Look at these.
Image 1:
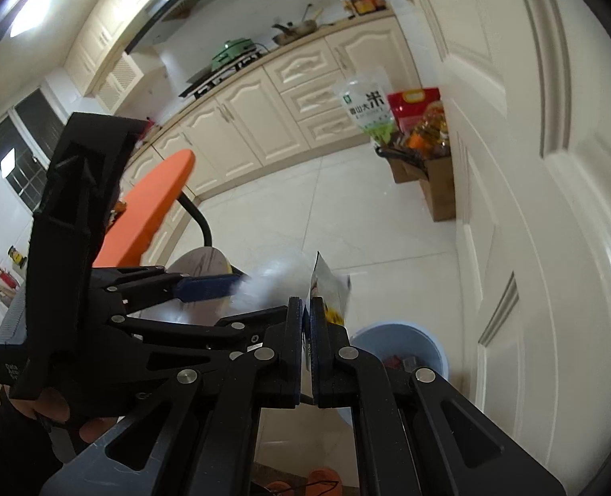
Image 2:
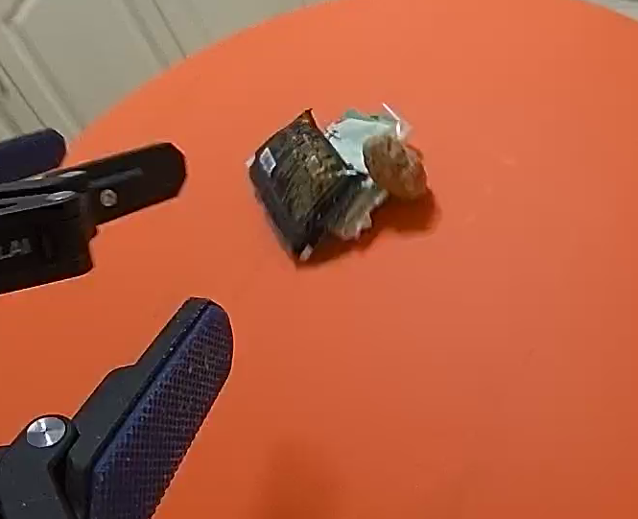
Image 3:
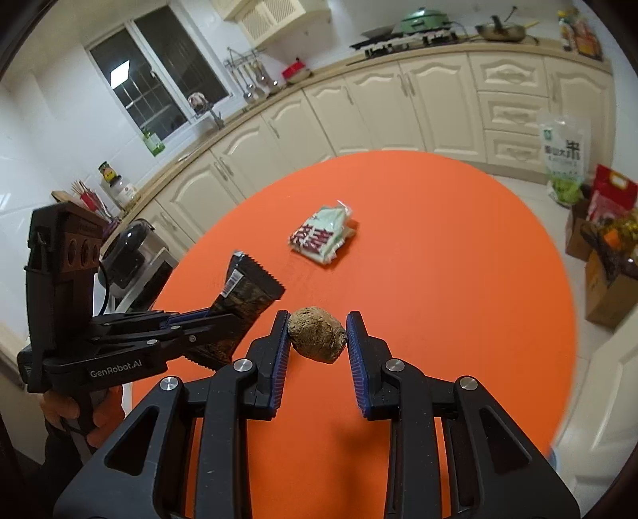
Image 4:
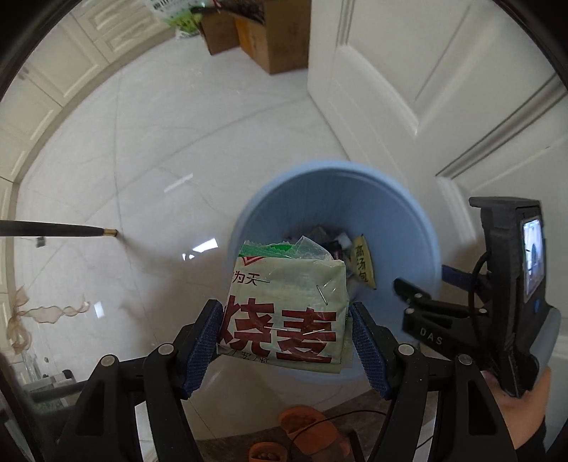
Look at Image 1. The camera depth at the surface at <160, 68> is 1.5 m.
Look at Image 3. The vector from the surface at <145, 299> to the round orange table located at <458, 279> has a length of 0.9 m.
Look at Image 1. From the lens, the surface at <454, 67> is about 0.2 m away.
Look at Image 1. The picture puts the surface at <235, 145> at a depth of 1.6 m.
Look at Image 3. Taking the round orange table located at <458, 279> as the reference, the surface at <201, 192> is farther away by 1.1 m.
